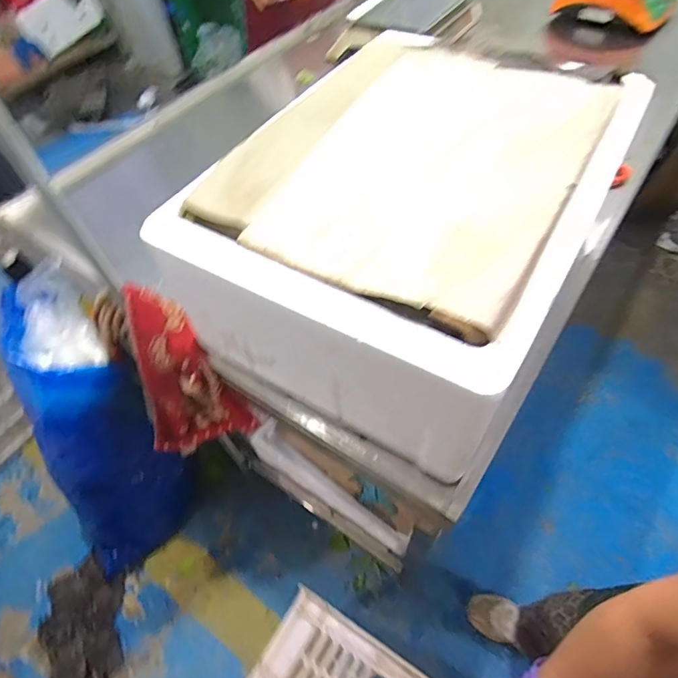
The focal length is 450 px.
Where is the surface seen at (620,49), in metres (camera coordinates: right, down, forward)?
(0.810, -0.831, 1.330)

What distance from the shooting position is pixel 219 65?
230.9 cm

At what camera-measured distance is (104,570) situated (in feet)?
3.974

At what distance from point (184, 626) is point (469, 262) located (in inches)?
49.35

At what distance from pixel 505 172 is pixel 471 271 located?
13.1cm

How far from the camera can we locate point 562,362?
1583 millimetres

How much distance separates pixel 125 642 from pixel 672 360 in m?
1.907

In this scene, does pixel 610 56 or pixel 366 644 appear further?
pixel 610 56

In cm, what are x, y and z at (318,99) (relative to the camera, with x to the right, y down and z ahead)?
(-2.5, -29.9, 57.6)

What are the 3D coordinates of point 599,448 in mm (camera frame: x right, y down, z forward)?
(798, 337, 1376)

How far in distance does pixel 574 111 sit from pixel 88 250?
622 millimetres

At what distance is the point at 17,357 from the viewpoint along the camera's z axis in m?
0.779

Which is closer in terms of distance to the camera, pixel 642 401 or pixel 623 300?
pixel 642 401

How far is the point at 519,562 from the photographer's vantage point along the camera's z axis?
48.06 inches

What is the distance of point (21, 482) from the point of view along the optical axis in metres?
1.439

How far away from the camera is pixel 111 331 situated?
29.14 inches

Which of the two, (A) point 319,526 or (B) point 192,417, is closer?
(B) point 192,417

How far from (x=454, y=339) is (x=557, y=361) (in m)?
1.356

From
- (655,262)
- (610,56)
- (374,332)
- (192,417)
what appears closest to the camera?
(374,332)

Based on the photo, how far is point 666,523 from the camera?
1.246 metres

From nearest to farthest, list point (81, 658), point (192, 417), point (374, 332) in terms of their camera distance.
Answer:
point (374, 332) → point (192, 417) → point (81, 658)

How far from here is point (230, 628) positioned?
1167mm

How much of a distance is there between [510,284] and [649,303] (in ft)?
5.344
